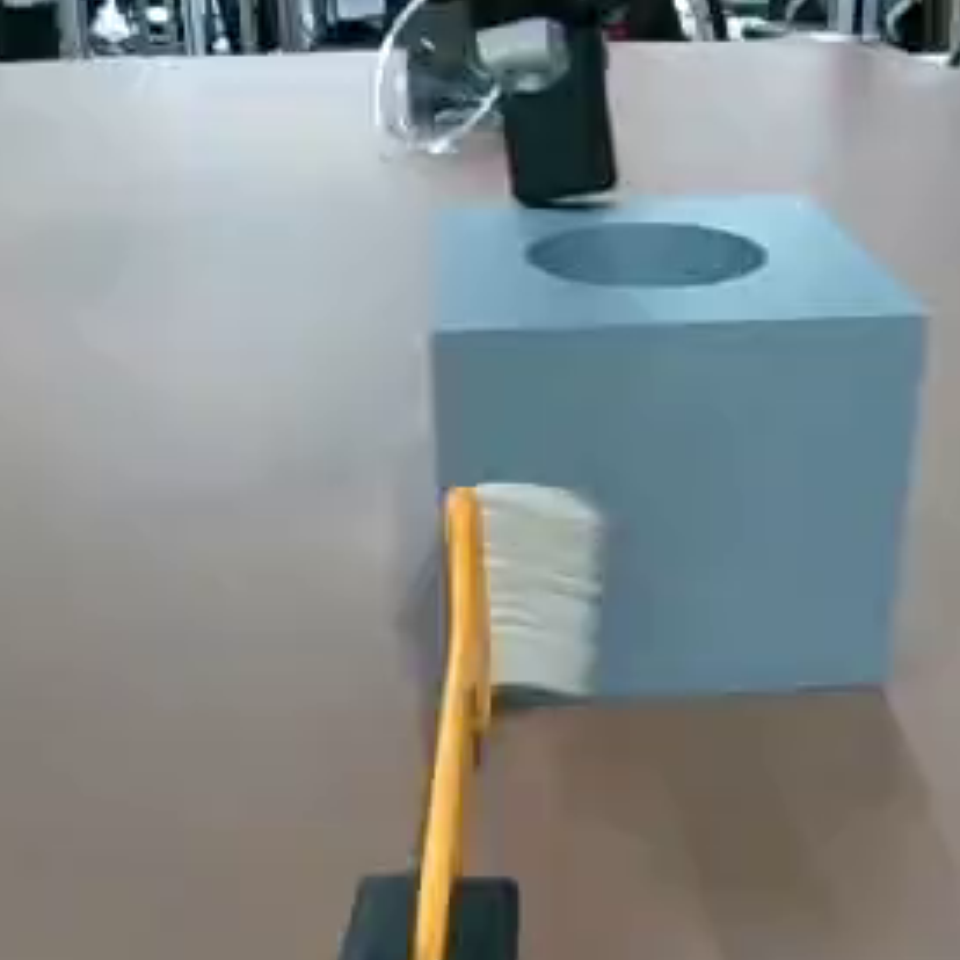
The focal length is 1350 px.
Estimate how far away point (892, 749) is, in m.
0.253
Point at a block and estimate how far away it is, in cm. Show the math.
Location: (700, 363)
Edges: (436, 448), (913, 448)
Size in the image = 913 - 436 = 477 px
Real size ~ 8.6 cm
Distance = focal length * real size / size in the image = 1350 * 8.6 / 477 = 24.3 cm
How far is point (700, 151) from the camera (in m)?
0.797
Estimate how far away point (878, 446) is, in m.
0.245
